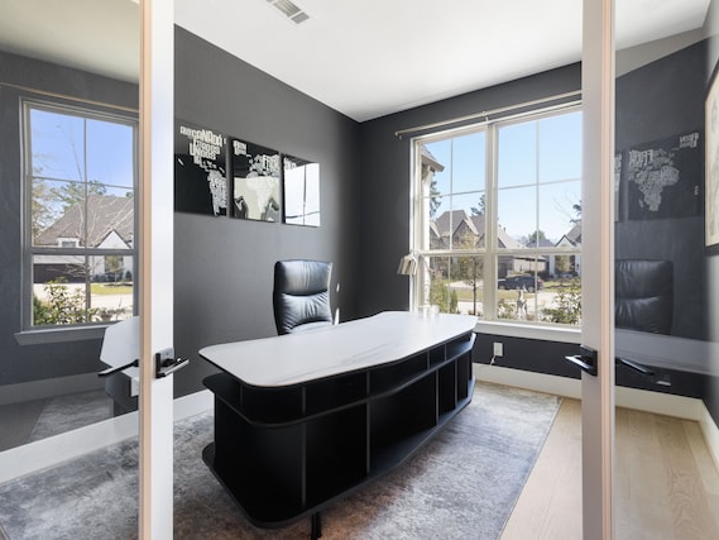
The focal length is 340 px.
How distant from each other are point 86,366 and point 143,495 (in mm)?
413

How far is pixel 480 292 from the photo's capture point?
11.6 ft

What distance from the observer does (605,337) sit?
904 mm

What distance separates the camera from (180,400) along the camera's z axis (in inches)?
101

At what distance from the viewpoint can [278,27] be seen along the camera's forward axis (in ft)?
8.31

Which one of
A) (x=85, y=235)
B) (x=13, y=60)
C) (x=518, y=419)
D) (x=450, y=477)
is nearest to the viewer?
(x=13, y=60)

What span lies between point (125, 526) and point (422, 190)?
368 centimetres

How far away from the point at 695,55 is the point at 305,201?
3.14m

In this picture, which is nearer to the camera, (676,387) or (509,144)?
(676,387)

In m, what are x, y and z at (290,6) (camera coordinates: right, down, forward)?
(-0.47, -1.80, 2.33)

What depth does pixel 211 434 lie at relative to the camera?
239 cm

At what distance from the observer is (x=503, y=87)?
130 inches

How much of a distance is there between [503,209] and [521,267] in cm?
61

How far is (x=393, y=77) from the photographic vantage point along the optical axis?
127 inches

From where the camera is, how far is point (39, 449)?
0.93 m

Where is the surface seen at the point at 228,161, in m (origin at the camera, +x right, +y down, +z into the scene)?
(-1.10, -0.91, 2.88)

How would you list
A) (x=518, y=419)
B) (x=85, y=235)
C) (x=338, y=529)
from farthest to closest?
(x=518, y=419) > (x=338, y=529) > (x=85, y=235)

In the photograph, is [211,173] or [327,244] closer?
[211,173]

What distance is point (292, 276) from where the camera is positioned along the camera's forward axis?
8.42 ft

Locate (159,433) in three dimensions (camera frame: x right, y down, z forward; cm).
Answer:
(-60, 49, 104)

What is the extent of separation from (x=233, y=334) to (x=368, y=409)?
180cm

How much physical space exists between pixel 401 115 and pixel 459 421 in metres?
3.31

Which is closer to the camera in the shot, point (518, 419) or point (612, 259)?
point (612, 259)
